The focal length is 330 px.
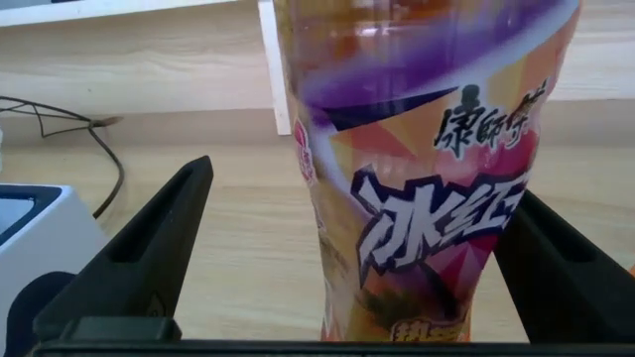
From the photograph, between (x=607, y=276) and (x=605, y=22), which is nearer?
(x=607, y=276)

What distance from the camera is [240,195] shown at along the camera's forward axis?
0.954ft

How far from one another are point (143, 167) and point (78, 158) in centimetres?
11.7

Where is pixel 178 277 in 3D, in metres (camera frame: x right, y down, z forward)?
(-0.038, 0.028, 0.088)

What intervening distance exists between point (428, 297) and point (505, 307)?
0.128 meters

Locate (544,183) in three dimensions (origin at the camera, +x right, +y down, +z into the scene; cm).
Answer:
(18.3, 0.6, 25.8)

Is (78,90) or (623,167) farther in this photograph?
(78,90)

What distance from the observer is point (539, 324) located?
0.080 metres

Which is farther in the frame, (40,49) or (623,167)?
(40,49)

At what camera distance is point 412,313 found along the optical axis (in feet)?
0.268

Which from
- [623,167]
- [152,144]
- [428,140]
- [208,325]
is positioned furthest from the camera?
[152,144]

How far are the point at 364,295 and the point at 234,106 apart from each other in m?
0.469

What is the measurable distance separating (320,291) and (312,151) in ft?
0.496

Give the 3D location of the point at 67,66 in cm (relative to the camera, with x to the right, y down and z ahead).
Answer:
(-41.2, -18.2, 53.0)

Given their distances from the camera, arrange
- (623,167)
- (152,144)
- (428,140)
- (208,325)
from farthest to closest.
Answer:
(152,144) → (623,167) → (208,325) → (428,140)

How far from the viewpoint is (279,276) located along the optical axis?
0.208 metres

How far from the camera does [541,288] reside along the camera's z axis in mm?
79

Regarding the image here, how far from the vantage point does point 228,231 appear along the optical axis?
0.823 feet

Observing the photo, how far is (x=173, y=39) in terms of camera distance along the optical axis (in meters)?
0.470

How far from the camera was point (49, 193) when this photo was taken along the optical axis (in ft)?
0.645

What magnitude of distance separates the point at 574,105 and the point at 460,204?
411mm

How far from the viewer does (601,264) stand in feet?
0.243

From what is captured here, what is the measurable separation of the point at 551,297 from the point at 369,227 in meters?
0.049
